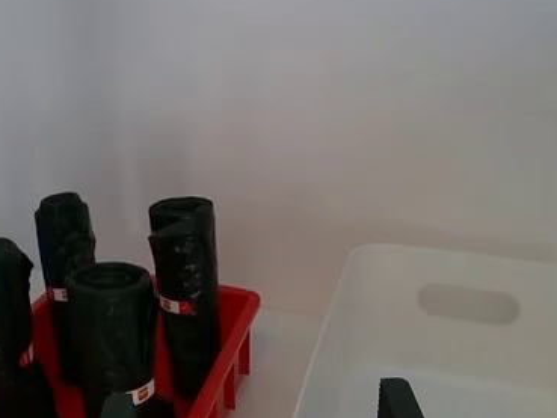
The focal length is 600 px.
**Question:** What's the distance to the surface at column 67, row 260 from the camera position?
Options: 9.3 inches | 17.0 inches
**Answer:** 17.0 inches

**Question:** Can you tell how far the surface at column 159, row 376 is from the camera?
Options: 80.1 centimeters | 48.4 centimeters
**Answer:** 48.4 centimeters

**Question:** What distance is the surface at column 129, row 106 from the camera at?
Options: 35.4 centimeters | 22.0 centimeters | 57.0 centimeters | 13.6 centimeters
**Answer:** 57.0 centimeters

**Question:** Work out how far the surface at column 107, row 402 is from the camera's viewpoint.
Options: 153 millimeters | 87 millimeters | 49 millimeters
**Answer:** 153 millimeters

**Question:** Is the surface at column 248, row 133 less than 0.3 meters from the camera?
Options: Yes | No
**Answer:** No

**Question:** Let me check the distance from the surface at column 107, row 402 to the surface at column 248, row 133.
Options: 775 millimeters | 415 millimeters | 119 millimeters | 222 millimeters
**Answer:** 415 millimeters

